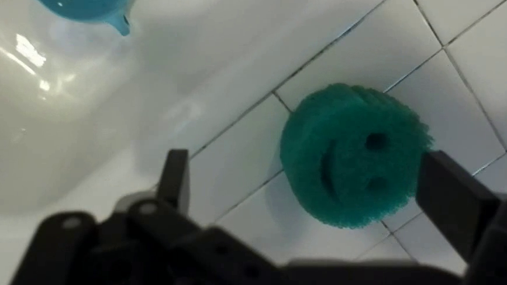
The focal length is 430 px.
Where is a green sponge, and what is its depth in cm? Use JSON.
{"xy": [355, 137], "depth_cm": 27.4}
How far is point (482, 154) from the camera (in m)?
0.342
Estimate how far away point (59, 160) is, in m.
0.425
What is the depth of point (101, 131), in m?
0.449
